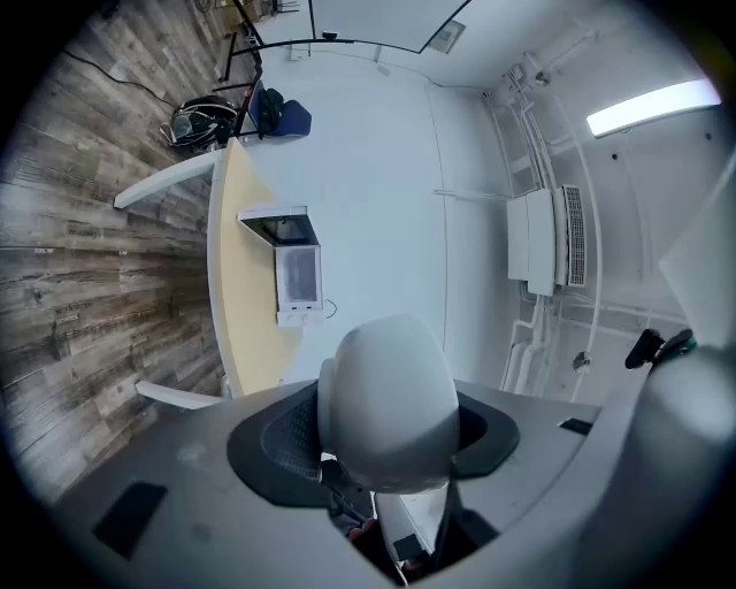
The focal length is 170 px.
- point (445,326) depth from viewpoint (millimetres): 1635
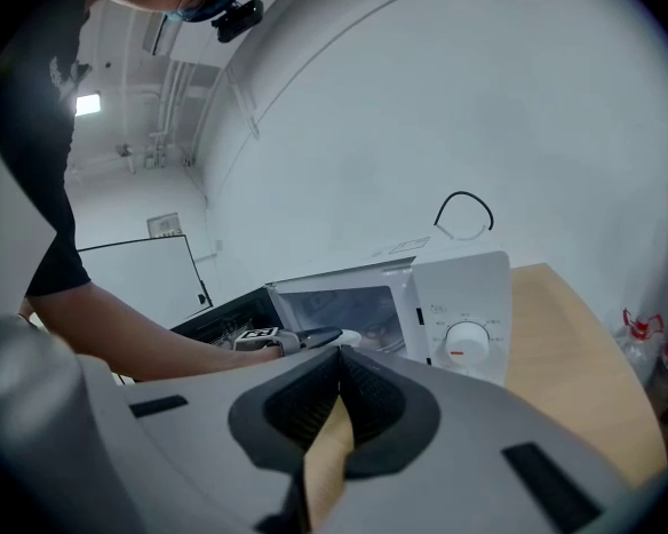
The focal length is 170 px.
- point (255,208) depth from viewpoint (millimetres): 1312
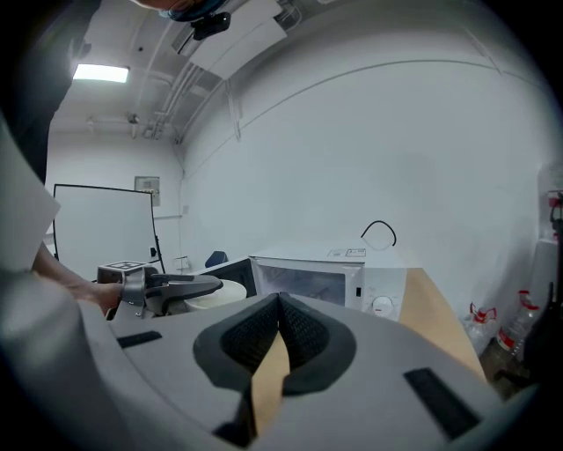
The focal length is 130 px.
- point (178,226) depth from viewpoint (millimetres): 2054
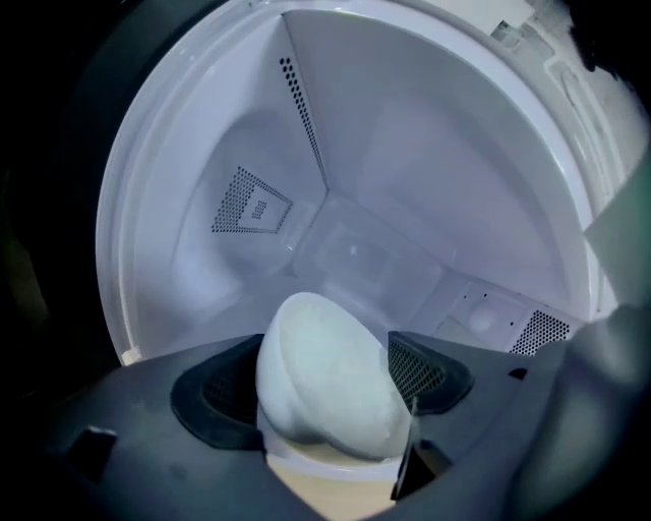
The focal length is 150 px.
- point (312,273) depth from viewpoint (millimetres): 297
